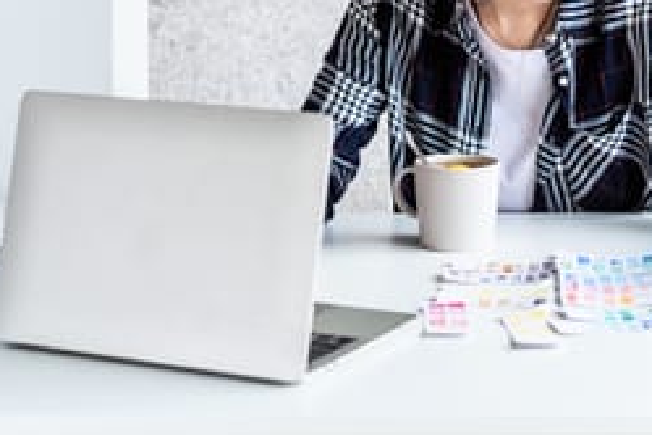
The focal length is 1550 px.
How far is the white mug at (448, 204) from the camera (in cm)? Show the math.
Edges: (453, 155), (453, 254)
Physical span ~ 10.5 cm
Span in pixels = 254 - 155 = 99 px
Distance from the camera = focal length * physical span / span in pixels = 1550 * 10.5 / 99 = 164.4 cm
